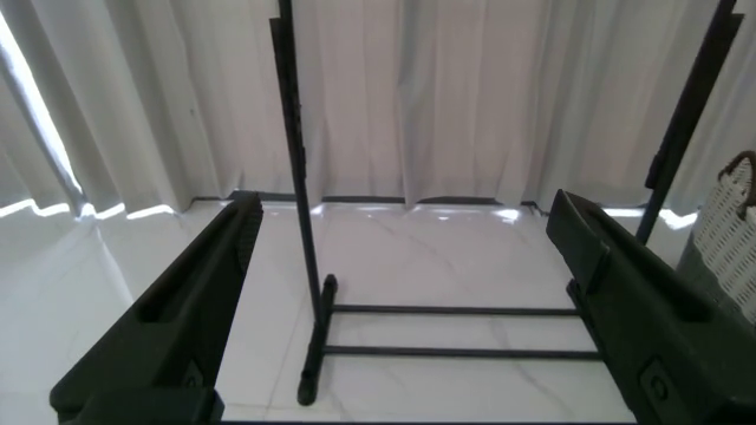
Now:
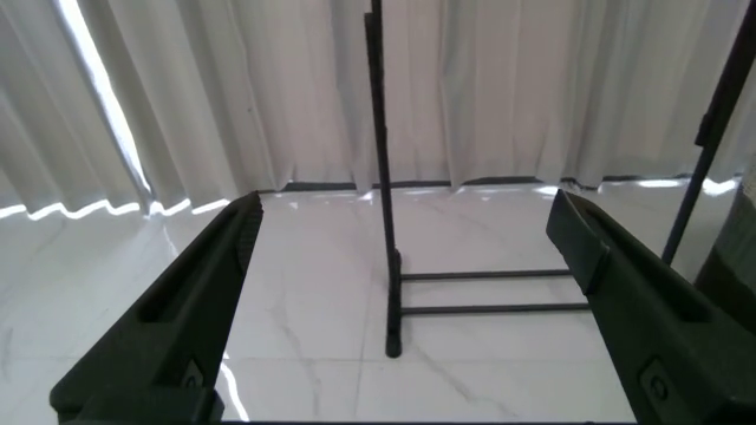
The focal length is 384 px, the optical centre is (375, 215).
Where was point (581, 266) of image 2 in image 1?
on the gripper
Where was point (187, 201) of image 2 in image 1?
[121, 205]
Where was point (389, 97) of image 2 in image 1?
[342, 106]
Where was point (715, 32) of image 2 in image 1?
[682, 60]
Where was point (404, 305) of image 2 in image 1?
[329, 342]
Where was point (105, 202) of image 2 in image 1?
[30, 202]
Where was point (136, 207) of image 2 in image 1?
[65, 208]
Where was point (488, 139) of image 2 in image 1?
[447, 157]
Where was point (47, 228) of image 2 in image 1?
out of view
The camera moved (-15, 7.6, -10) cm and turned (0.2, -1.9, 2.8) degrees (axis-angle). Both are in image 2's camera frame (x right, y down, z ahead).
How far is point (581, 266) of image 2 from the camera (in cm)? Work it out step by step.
Match in image 1: it moves with the camera, so can't triangulate
Estimated depth ≈ 18.7 cm
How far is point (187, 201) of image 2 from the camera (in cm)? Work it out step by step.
Match in image 1: (121, 205)
Lens distortion: small
Corrected for the turn = (121, 205) rotated by (-0.2, 1.9, -2.8) degrees = (139, 218)
Parallax in x = 139 - 187 = -48 px
Pixels from centre = 139 - 375 = -236 px
Depth = (focal length × move right - pixels from centre × move ahead) / parallax = (384 × (-15) - (-236) × (-10)) / (-48) = (-5760 - 2360) / (-48) = -8120 / (-48) = 169.2 cm
